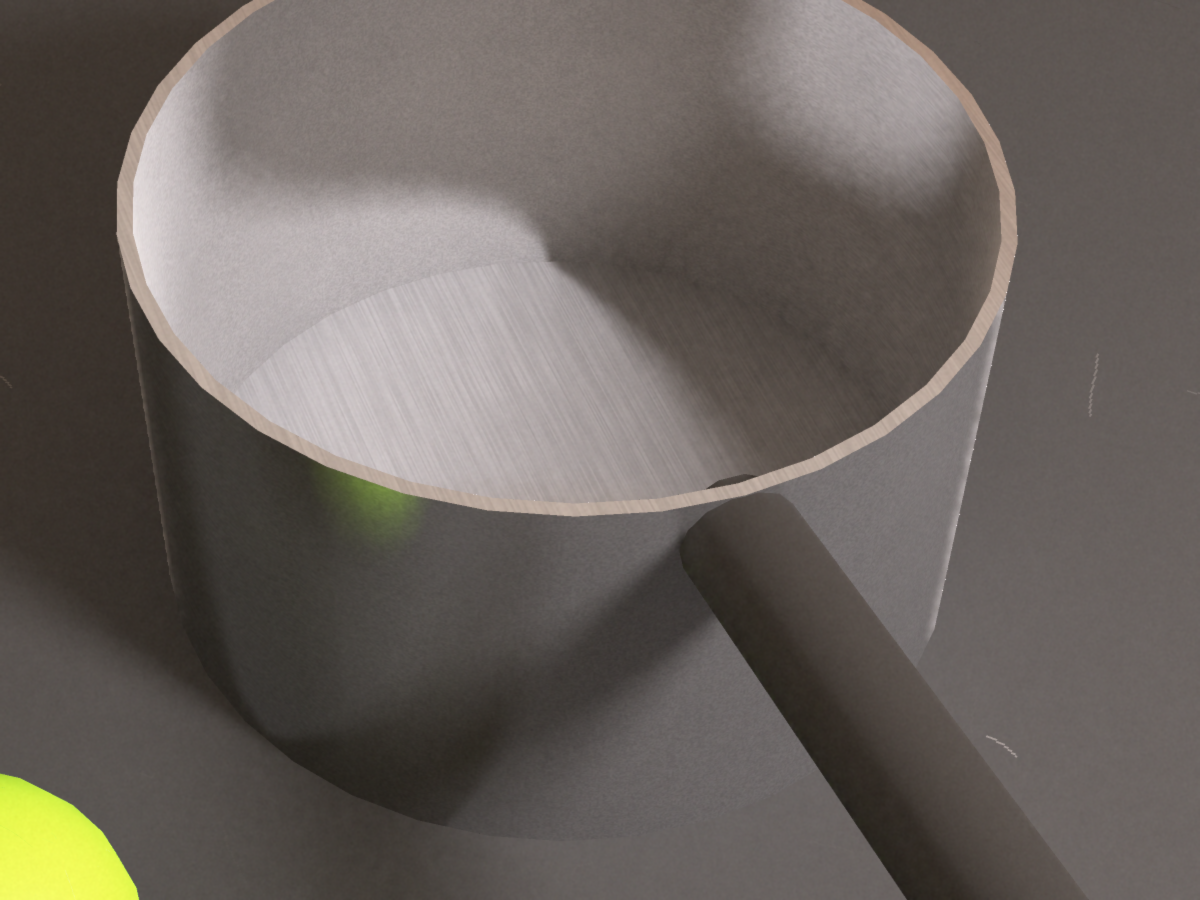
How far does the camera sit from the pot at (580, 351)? 25.6 inches
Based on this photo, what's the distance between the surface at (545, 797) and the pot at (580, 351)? 5.2 inches
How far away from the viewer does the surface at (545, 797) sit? 21.7 inches
